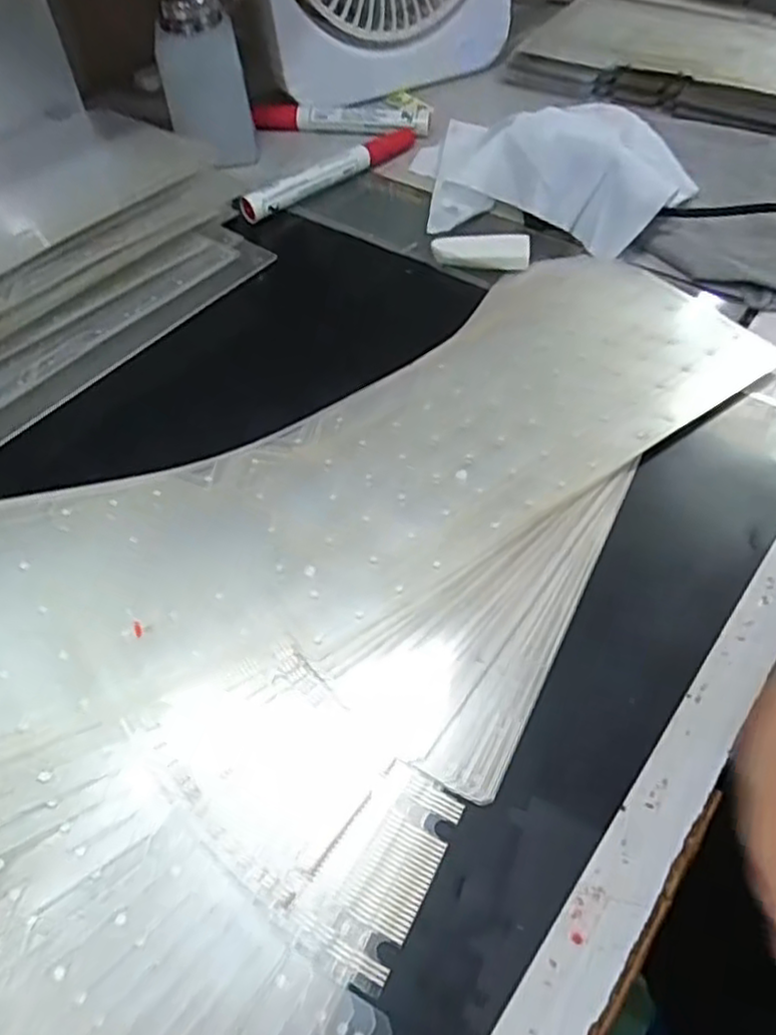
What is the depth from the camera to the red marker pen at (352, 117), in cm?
51.3
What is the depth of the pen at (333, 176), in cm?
47.5
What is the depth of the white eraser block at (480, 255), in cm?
41.0
